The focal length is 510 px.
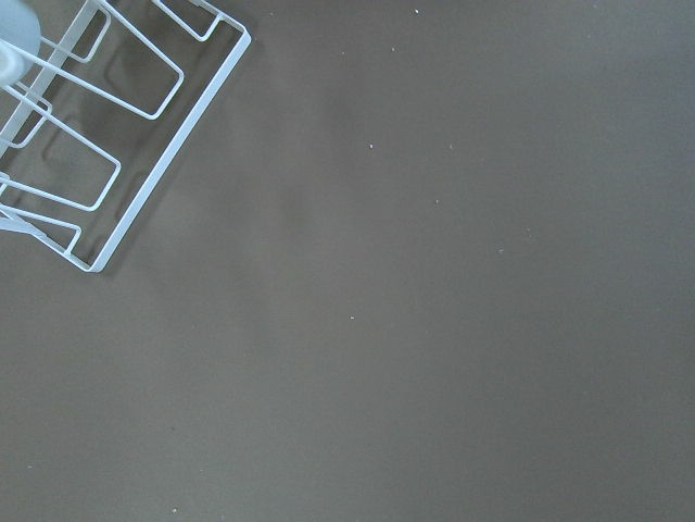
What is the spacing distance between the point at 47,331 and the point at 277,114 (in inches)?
9.93

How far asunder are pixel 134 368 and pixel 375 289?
0.198m

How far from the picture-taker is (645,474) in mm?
357

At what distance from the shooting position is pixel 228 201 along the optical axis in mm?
395

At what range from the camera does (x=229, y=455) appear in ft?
1.262

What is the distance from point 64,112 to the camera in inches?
16.24

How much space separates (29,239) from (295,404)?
254 mm

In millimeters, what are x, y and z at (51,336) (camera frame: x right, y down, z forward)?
(-237, 58, 403)

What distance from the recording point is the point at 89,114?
1.345 feet

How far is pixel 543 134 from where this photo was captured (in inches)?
14.80

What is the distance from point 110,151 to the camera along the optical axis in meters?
0.407

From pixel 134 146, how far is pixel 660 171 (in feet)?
1.318

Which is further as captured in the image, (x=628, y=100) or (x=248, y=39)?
(x=248, y=39)

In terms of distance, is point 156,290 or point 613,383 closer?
point 613,383

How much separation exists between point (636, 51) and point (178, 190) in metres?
0.363

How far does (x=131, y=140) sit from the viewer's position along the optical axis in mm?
405

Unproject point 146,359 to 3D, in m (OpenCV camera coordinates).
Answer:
(-0.158, 0.075, 0.395)

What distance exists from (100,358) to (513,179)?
34.7cm

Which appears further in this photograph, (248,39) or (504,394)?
(248,39)

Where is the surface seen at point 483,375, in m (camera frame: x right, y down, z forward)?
(0.100, 0.082, 0.371)

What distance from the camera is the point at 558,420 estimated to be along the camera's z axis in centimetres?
36.4
